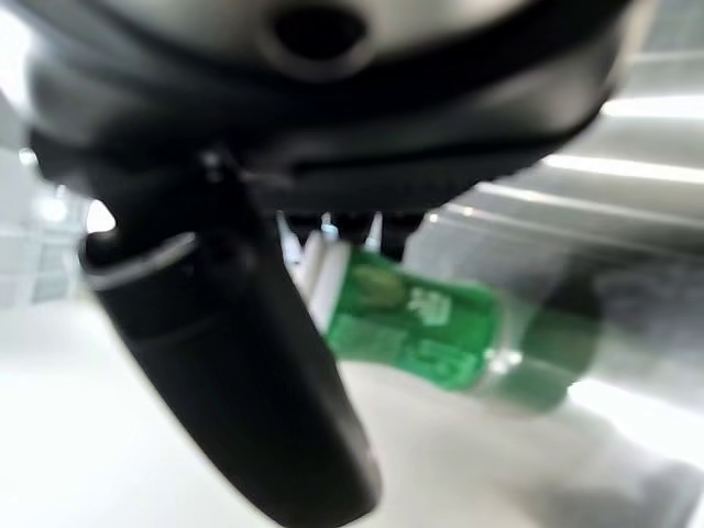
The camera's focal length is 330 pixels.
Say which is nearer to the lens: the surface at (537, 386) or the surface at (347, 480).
surface at (347, 480)
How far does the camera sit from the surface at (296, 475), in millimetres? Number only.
76
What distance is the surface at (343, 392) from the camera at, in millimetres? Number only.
79
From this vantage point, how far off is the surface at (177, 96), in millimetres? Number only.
48
